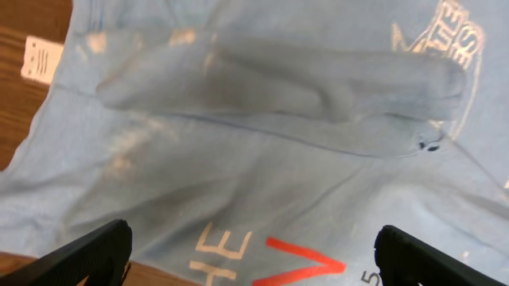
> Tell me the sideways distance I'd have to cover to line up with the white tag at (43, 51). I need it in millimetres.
Left: 137 mm
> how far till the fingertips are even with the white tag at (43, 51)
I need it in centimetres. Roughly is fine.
Approx. 10 cm
